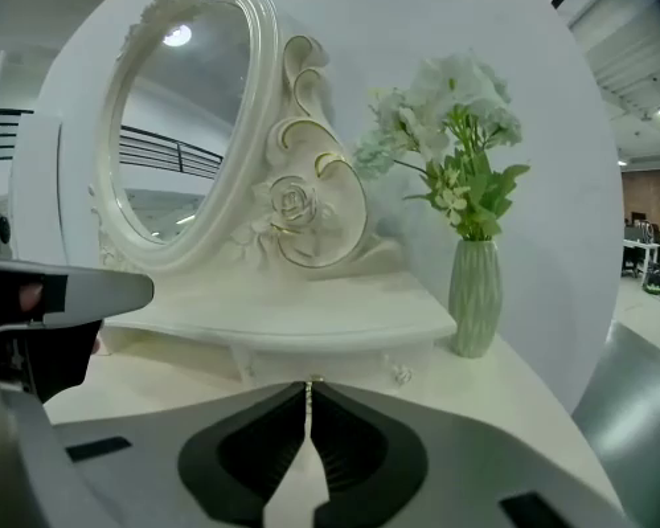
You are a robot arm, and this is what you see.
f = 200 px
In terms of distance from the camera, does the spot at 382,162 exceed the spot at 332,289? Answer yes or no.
no
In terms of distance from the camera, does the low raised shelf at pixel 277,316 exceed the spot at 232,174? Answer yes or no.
no
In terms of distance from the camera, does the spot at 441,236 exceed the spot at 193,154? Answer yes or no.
no
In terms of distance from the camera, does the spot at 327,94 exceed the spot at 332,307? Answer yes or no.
yes
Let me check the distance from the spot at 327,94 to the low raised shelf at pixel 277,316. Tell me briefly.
Around 26.7 centimeters, point to point.
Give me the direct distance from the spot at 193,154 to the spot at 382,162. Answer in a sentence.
My estimate is 497.2 centimeters.
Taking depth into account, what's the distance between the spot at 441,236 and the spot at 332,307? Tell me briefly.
Roughly 20.5 centimeters in a straight line.
